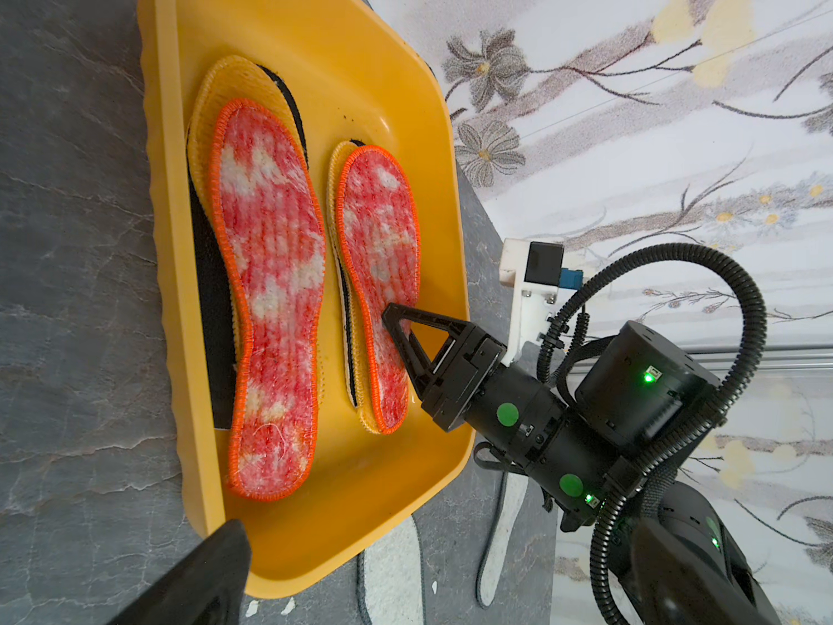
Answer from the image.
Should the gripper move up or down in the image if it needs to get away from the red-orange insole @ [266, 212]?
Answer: down
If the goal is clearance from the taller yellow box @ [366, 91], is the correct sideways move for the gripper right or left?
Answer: right
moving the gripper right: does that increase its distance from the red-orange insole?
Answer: yes
